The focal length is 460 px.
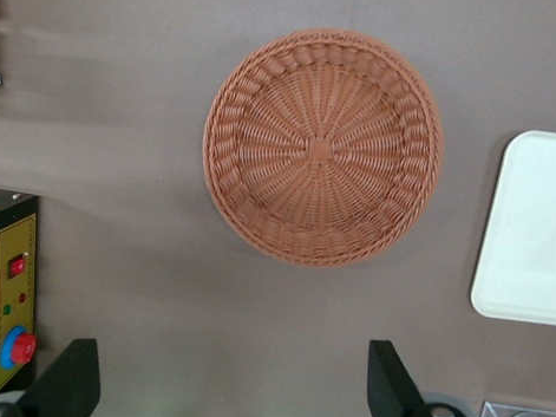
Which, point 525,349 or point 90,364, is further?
point 525,349

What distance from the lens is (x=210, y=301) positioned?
2.226 feet

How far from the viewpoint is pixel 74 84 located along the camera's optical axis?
23.84 inches

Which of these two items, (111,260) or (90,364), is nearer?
(90,364)

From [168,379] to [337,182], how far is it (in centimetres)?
40.3

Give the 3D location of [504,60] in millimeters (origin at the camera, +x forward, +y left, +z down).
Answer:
(584, -290, -189)

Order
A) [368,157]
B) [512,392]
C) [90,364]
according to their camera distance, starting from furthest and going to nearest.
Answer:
[512,392] > [368,157] > [90,364]

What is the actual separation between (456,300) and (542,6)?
1.325 feet

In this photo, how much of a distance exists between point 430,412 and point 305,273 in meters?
0.559

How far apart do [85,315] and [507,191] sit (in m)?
0.633

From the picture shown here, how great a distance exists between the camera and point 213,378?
71.0cm

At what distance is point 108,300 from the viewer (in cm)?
68.2

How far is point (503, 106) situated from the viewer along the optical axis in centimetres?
59.8

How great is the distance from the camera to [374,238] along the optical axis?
603 mm

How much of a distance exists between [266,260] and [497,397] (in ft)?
1.357

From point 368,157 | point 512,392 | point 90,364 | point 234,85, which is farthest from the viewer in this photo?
point 512,392

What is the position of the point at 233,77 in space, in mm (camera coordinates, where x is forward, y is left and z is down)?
(546, 54, -157)

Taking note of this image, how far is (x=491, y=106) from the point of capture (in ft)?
1.962

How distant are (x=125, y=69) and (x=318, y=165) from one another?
0.286m

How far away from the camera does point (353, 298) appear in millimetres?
670

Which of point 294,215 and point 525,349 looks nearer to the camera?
point 294,215

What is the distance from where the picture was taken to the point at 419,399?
11.7cm

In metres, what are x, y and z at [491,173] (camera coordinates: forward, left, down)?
(0.620, -0.288, -0.048)
